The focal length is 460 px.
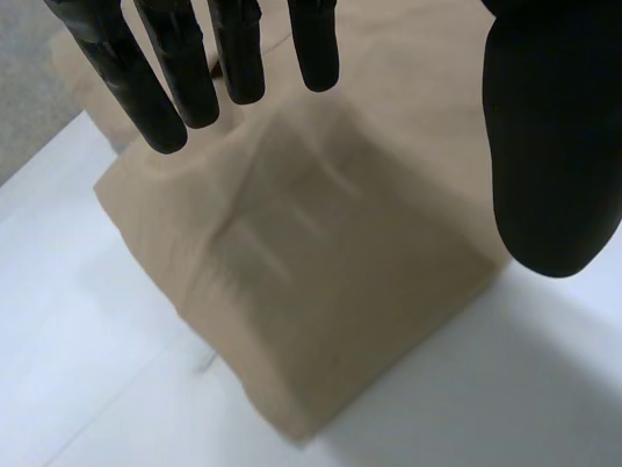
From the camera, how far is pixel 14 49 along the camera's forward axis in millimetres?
581

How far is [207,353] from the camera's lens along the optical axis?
212 millimetres

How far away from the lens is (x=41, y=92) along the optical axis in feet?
2.020

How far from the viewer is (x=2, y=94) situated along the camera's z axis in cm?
59.6

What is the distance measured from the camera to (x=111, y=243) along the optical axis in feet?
1.086

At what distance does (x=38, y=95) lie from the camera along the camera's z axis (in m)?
0.616

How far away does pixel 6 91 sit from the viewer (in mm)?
597
